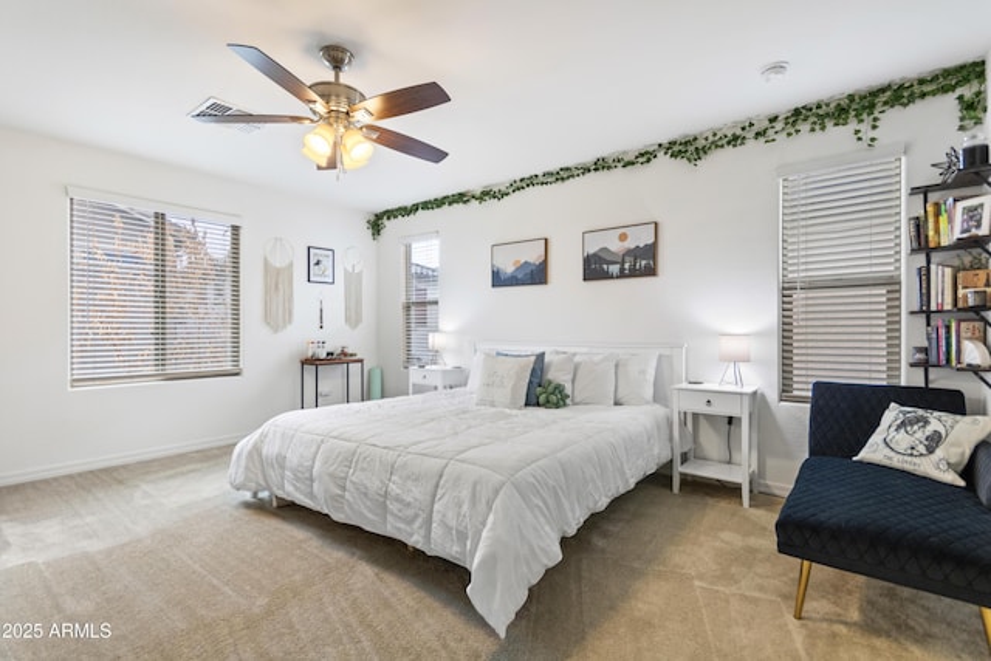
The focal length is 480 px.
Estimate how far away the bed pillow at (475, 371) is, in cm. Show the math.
Edge pixels: (481, 351), (473, 392)
Physical size: about 37.3 cm
Size in the image = sqrt((481 - 473)^2 + (392 - 351)^2) = 42 px
Distance from the camera = focal length * physical size / size in the image = 480 * 37.3 / 42 = 426.3 cm
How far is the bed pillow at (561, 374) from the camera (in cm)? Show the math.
Edge pixels: (570, 353), (570, 399)
Physical size: about 36.2 cm
Size in the image = 399 - 353 = 46 px
Distance from the camera = focal length * physical size / size in the image = 480 * 36.2 / 46 = 377.7 cm
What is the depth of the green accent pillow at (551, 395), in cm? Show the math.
Edge pixels: (536, 395), (569, 395)
Physical size: about 24.1 cm
Size in the image = 569 - 536 = 33 px
Distance from the camera = focal length * physical size / size in the image = 480 * 24.1 / 33 = 350.5 cm
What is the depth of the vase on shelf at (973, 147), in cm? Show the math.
Edge pixels: (975, 127), (975, 167)
Physical size: about 20.4 cm
Size in the image = 167 - 127 = 40 px
Distance from the camera = focal length * physical size / size in the image = 480 * 20.4 / 40 = 244.8 cm
